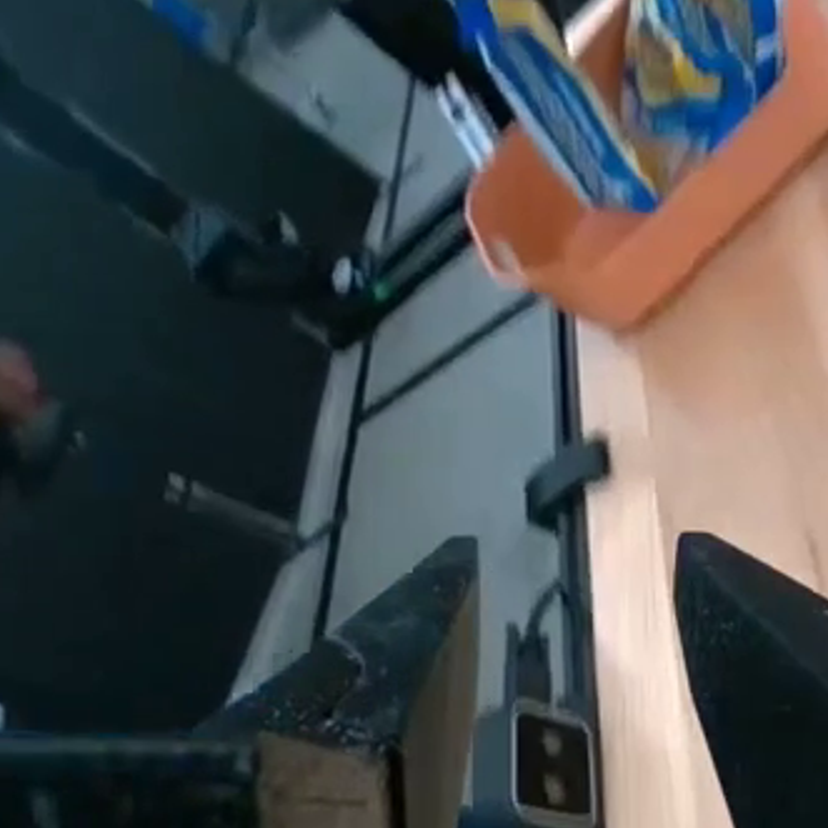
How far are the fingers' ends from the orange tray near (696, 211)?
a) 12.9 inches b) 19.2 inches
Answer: a) 12.9 inches
